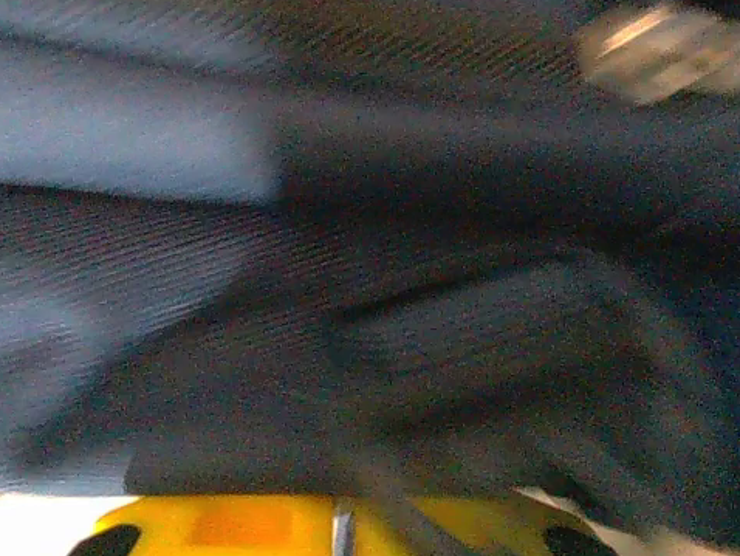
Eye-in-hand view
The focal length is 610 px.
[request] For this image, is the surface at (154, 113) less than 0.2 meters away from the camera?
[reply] yes
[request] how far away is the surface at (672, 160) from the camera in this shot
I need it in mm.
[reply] Somewhere near 82 millimeters.
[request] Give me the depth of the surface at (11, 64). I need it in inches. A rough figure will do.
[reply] The surface at (11, 64) sits about 3 inches away.
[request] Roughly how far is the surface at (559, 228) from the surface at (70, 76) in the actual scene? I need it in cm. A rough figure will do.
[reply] About 7 centimeters, straight-line.
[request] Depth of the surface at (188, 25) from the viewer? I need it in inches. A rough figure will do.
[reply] 3 inches from the camera.
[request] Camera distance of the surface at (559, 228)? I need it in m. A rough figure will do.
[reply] About 0.08 meters from the camera.
